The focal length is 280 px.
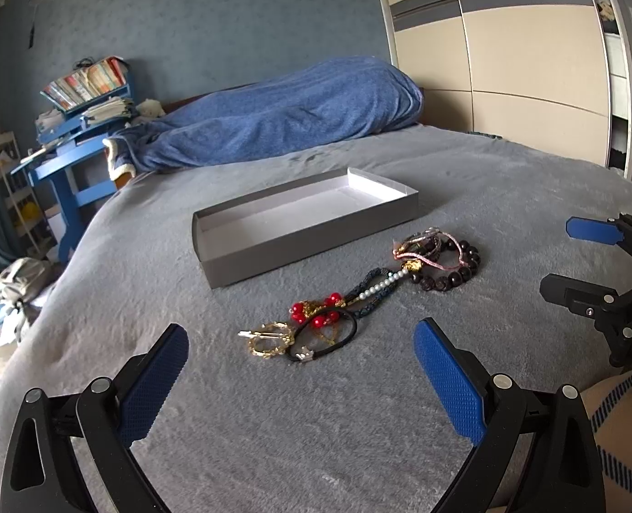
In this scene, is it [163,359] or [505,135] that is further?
[505,135]

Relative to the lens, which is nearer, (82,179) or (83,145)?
(83,145)

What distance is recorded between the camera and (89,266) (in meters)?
0.362

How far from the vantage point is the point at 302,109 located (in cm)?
107.1

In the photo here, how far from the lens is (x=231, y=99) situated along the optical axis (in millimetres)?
1139

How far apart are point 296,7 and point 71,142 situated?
1.697 metres

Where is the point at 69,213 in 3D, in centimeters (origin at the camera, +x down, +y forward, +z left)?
(-26.9, 131.9, 164.3)

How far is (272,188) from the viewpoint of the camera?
46.1 centimetres

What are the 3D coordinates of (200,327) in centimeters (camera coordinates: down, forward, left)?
(6.8, 24.2, 10.7)

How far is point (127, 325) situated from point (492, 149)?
910mm

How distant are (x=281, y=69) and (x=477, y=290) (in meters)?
1.923

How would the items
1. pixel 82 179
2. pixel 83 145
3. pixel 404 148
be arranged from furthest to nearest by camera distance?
1. pixel 82 179
2. pixel 83 145
3. pixel 404 148

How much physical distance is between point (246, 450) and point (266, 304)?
0.145 m

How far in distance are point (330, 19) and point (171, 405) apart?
227.0 centimetres

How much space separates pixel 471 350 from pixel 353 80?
1.221m

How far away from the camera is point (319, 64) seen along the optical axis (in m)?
1.231

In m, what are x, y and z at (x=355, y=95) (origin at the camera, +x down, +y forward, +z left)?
(-0.674, 1.040, -0.174)

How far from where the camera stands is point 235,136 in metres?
1.008

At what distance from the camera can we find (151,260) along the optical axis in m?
0.369

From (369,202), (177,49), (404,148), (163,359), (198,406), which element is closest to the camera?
(163,359)

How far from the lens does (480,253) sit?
0.276m

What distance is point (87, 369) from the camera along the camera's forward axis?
18.8 cm

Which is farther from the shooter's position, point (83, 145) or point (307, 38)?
point (307, 38)
